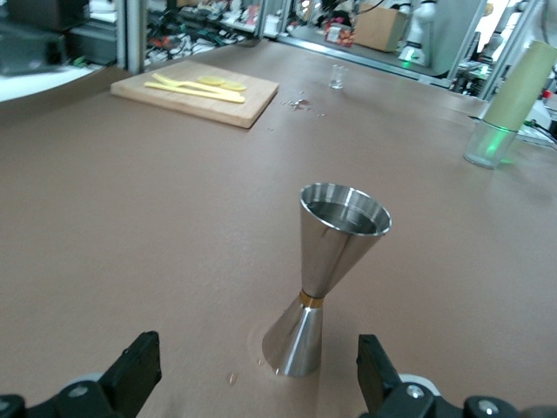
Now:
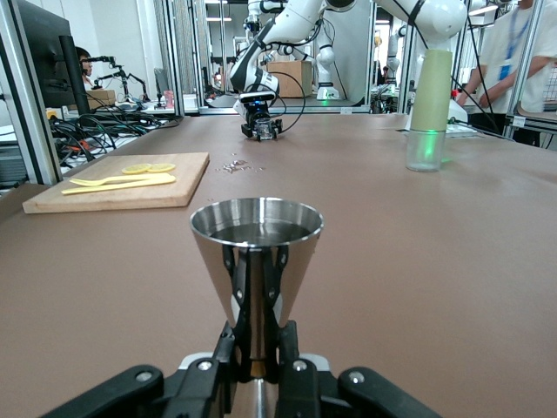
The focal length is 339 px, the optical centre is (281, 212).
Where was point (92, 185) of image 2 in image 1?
[170, 84]
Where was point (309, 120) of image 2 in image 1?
[383, 79]
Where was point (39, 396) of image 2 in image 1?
[119, 237]
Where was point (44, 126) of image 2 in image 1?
[141, 15]
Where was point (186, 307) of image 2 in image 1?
[233, 212]
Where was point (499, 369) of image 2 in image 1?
[469, 339]
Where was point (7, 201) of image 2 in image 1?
[97, 78]
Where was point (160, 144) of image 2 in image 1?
[235, 61]
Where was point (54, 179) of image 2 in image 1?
[137, 69]
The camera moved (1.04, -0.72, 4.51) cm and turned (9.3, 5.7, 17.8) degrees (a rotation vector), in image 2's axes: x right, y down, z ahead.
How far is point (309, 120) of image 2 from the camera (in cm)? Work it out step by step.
In image 1: (383, 79)
Lens distortion: small
With the camera's turn undone = (383, 79) rotated by (-9.3, -5.7, -17.8) degrees = (309, 123)
Shift in y = 123 - 120 = 3 px, too small to triangulate
Estimated depth ≈ 155.3 cm
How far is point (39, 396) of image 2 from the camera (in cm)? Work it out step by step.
In image 1: (119, 237)
Lens distortion: small
With the camera's turn undone = (119, 237) rotated by (-9.3, -5.7, -17.8) degrees = (95, 355)
Shift in x = 95 - 39 = 56 px
Pixels from centre = 95 - 281 = -186 px
Depth = (focal length * move right - pixels from centre * move ahead) / shift = (339 * 1.04 - (-186) * 4.51) / 56 = (352.56 - (-838.86)) / 56 = 1191.42 / 56 = 21.3 cm
